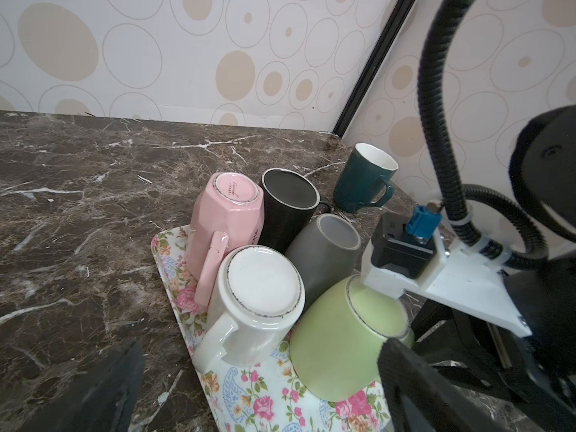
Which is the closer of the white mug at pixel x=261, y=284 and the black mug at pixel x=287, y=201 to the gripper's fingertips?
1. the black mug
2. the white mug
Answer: 2
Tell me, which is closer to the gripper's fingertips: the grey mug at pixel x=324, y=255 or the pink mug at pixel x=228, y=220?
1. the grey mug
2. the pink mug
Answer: 2
